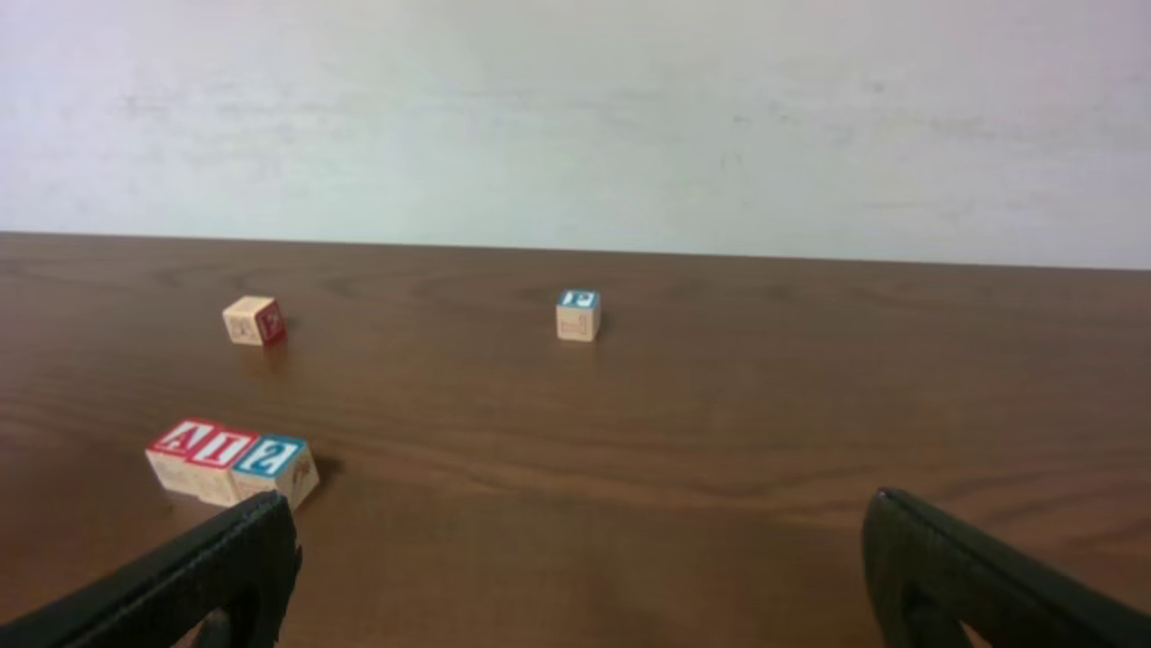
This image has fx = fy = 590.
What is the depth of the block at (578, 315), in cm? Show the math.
Actual size ≈ 3.9 cm
Endpoints: (578, 290), (578, 339)
Apparent size = 339 - 290 = 49 px
Distance = focal length · actual size / apparent size = 590 · 3.9 / 49 = 47.0 cm
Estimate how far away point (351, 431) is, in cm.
38.3
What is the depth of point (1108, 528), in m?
0.30
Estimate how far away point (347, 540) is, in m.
0.31
